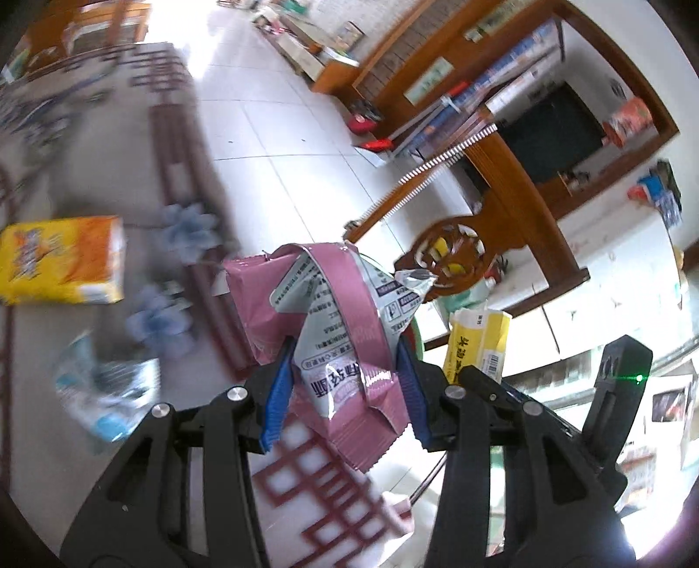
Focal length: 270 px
closest to lens, point (538, 181) or point (457, 115): point (457, 115)
more remote of point (250, 361) and point (333, 193): point (333, 193)
dist point (457, 115) to point (333, 193): 1.3 metres
